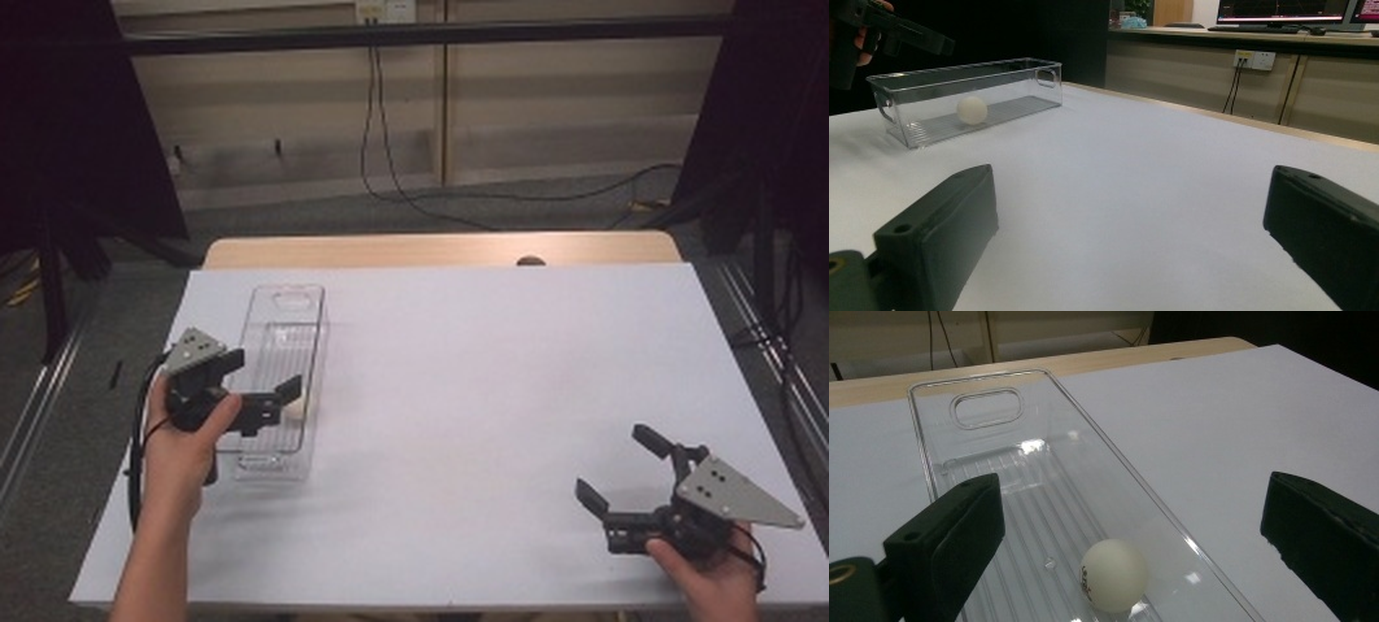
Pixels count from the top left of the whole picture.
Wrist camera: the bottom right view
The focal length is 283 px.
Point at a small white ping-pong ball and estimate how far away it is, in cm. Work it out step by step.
Position in the image: (1115, 574)
Edge pixels: (1081, 576), (1147, 576)
Span in the image = 1147 - 1081 = 66 px
Actual span ≈ 3.7 cm
Depth = focal length * actual span / span in the image = 283 * 3.7 / 66 = 15.9 cm
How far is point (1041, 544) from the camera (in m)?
0.199
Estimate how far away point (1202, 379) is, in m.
0.422
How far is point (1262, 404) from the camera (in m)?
0.393
